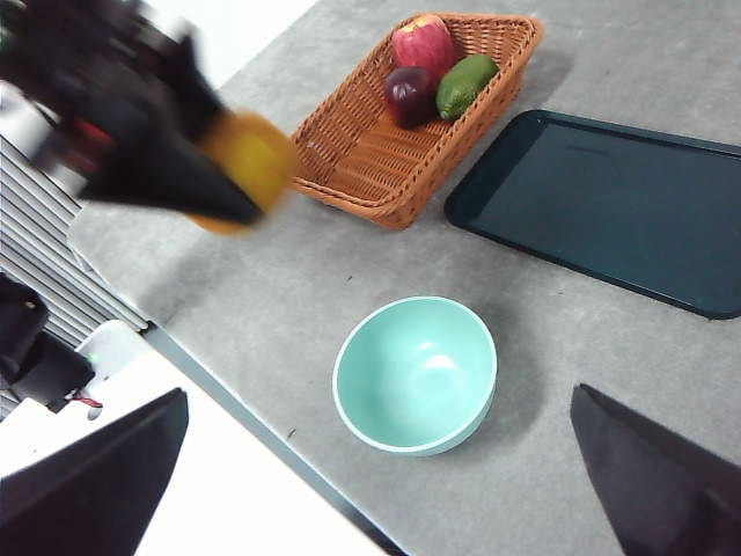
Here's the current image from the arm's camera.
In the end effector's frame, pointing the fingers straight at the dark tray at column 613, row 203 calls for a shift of 20.1cm to the right and 3.2cm down.
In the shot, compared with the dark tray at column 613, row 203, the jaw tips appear lower.
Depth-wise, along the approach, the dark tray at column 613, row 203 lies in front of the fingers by 33.9cm.
